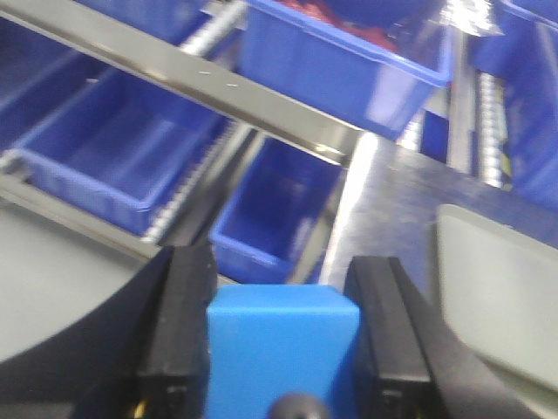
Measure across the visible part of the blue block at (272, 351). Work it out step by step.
Actual size ≈ 3.1 cm
Endpoints: (210, 351), (353, 351)
Apparent size = 353 - 210 = 143 px
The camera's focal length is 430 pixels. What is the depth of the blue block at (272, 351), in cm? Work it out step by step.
Distance from the camera = focal length × actual size / apparent size = 430 × 3.1 / 143 = 9.3 cm
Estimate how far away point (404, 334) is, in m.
0.087
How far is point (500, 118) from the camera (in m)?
0.931
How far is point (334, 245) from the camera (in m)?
0.506
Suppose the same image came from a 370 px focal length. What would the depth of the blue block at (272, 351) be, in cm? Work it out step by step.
Distance from the camera = focal length × actual size / apparent size = 370 × 3.1 / 143 = 8.0 cm
